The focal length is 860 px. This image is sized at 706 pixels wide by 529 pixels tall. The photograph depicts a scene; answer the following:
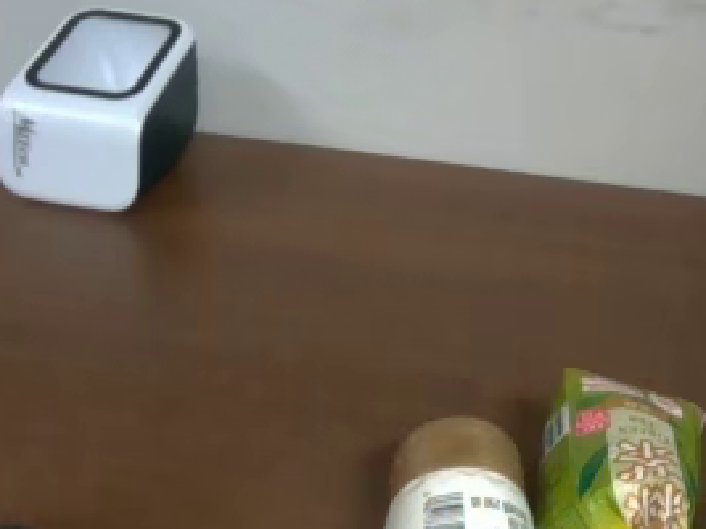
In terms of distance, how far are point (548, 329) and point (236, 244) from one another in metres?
0.19

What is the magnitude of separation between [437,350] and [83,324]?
0.17 meters

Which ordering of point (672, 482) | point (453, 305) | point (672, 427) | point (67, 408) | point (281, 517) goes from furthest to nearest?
point (453, 305)
point (67, 408)
point (281, 517)
point (672, 427)
point (672, 482)

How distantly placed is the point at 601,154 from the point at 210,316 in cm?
31.6

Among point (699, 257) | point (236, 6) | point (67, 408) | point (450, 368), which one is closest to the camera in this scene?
point (67, 408)

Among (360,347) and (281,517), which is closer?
(281,517)

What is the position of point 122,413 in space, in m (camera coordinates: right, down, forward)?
(-0.096, 0.064, 0.382)

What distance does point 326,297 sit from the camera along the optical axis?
46.7cm

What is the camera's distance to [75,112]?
51.9cm

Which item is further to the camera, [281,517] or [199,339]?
[199,339]

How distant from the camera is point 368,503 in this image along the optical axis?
13.37 inches

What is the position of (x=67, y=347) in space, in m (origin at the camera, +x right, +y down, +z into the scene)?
(-0.131, 0.039, 0.420)

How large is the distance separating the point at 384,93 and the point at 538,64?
11.2 centimetres

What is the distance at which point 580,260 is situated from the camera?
51.4 centimetres

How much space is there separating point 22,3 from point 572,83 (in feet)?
1.30

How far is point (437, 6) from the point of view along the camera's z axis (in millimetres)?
579

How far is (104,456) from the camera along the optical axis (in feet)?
1.18

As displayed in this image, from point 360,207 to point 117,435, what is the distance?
0.24 meters

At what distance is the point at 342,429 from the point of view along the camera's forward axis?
0.38m

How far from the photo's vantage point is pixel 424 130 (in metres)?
0.63

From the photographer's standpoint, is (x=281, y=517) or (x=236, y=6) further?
(x=236, y=6)

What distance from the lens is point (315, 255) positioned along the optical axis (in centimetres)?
50.7

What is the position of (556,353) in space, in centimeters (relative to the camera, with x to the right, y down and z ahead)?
(10.5, 4.5, 43.0)
